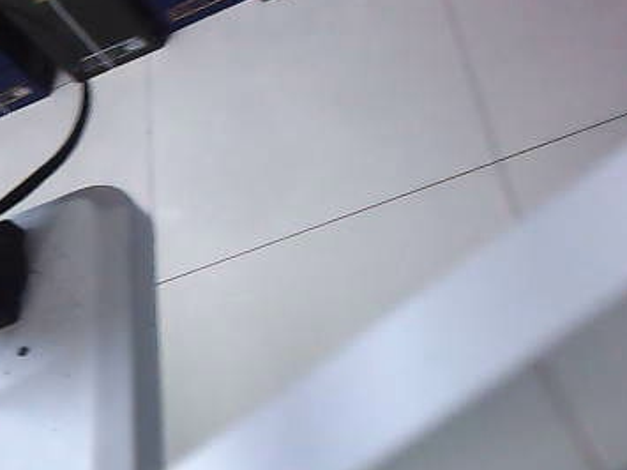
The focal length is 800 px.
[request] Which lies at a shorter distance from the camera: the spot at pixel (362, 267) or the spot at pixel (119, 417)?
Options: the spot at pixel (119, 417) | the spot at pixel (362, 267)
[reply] the spot at pixel (119, 417)
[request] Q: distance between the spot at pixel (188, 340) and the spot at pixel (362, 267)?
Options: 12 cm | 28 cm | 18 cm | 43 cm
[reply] 28 cm
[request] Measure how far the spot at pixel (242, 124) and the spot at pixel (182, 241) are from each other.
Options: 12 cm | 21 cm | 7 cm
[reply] 21 cm
